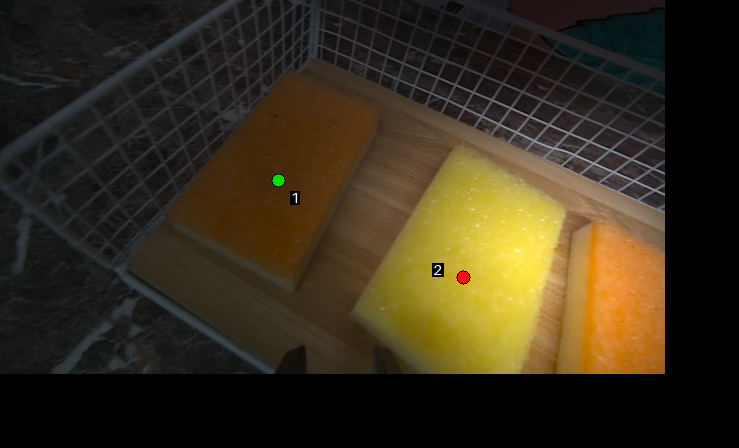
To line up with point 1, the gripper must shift left.
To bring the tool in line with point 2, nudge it right.
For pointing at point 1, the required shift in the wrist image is up.
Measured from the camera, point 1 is 6 inches away.
